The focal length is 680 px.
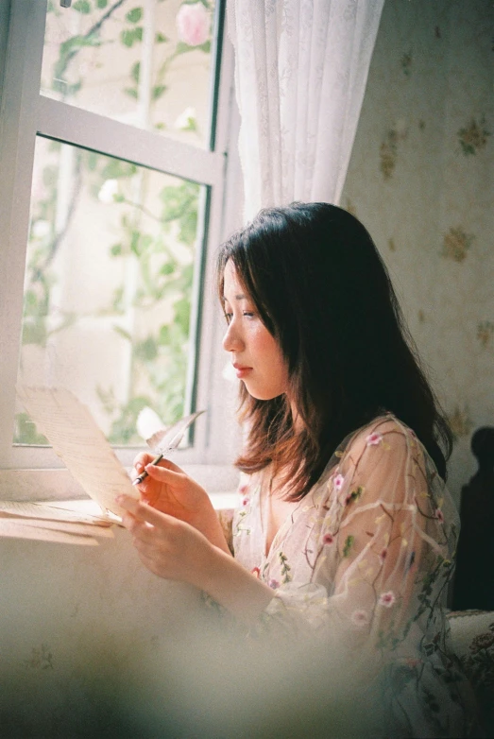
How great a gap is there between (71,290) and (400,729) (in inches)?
38.1

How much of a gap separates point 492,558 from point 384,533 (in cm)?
107

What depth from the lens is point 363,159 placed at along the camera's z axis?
1.78 m

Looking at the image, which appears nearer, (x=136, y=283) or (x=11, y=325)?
(x=11, y=325)

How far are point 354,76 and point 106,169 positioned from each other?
607mm

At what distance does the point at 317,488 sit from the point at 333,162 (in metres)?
0.80

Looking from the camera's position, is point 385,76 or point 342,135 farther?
point 385,76

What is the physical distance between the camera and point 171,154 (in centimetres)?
150

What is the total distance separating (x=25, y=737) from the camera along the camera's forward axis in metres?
0.93

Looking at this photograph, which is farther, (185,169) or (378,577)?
(185,169)

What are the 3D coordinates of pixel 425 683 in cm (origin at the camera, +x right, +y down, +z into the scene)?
(23, 41, 88)

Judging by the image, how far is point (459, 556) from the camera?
183 centimetres

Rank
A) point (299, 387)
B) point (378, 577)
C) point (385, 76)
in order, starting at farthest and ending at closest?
1. point (385, 76)
2. point (299, 387)
3. point (378, 577)

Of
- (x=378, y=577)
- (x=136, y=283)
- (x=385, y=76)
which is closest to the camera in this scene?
(x=378, y=577)

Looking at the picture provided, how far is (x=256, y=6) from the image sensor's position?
1330 millimetres

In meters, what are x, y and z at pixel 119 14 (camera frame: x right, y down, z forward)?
(-0.26, -0.73, 1.40)

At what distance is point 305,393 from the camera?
3.33 ft

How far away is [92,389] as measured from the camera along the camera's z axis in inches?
55.2

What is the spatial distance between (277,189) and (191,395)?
520 mm

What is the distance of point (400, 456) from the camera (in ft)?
2.97

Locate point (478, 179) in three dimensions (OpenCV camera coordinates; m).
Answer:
(0.72, -0.59, 2.09)

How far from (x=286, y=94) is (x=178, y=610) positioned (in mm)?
1035

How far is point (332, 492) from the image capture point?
965 millimetres
